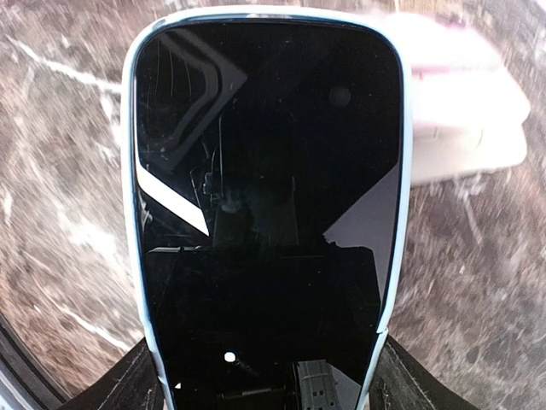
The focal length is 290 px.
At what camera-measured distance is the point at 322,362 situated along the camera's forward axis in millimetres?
82

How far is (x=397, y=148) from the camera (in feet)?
0.224

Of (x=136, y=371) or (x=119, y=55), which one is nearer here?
(x=136, y=371)

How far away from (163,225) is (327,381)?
71mm

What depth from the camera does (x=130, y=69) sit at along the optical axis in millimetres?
62

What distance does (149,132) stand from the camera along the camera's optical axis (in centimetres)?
6.7

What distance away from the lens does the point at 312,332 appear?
80mm

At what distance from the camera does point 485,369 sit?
0.577 feet

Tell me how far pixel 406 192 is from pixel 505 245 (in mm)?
202

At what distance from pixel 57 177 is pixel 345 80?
213 millimetres

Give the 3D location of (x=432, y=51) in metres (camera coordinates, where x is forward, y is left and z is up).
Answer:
(0.165, -0.119, 0.110)

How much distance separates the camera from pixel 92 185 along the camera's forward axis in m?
0.183

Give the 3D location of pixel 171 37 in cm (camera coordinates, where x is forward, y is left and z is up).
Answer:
(6.1, 2.3, 4.1)

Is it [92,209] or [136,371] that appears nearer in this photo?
[136,371]

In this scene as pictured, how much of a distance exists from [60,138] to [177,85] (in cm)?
18.5

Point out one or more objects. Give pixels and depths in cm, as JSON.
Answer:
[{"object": "phone", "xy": [264, 196], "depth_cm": 7.1}]

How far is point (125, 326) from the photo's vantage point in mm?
175
